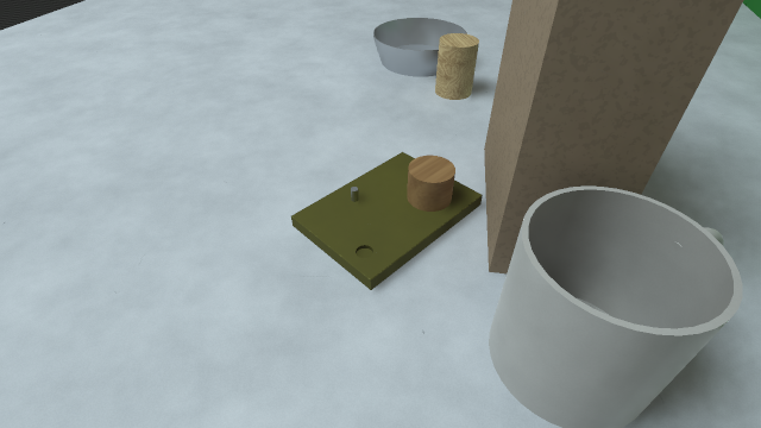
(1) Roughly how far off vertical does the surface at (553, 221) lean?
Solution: ~0 deg.
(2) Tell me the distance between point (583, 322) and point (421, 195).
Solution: ~0.17 m.
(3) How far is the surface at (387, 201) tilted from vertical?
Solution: ~90 deg.
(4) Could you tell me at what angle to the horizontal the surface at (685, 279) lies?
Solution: ~90 deg.
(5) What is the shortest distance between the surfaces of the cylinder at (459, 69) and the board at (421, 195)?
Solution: ~0.14 m.
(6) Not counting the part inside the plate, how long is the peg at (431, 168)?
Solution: ~0.03 m.
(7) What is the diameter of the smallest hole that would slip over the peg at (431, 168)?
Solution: ~0.04 m.
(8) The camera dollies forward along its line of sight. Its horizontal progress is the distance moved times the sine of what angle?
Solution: ~48 deg.
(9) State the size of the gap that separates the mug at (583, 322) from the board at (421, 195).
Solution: ~0.07 m.
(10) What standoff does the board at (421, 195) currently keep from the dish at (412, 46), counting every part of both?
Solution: ~0.18 m.
